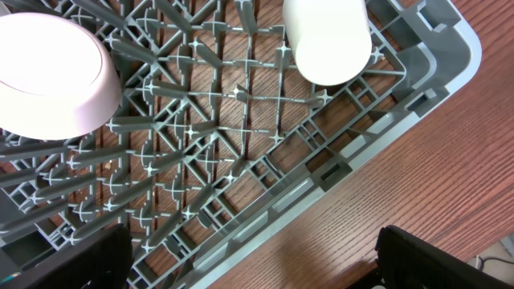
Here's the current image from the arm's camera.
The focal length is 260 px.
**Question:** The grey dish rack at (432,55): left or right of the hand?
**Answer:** right

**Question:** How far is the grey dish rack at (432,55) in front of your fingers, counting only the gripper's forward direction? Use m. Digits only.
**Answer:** 0.175

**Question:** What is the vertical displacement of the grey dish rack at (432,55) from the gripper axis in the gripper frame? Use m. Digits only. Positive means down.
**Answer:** -0.046

